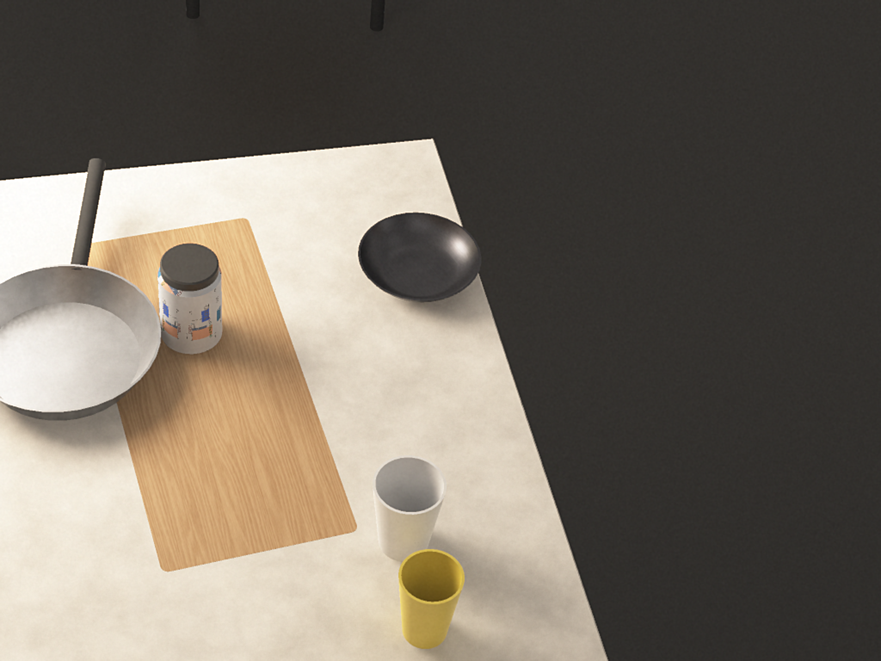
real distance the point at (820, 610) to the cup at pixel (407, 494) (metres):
1.09
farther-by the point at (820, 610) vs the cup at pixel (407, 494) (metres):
0.84
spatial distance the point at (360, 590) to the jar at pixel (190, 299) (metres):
0.41
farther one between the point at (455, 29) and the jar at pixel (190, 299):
point at (455, 29)
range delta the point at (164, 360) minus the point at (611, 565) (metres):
-0.70
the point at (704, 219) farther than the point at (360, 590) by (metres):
1.46
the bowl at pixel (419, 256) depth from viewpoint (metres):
2.43
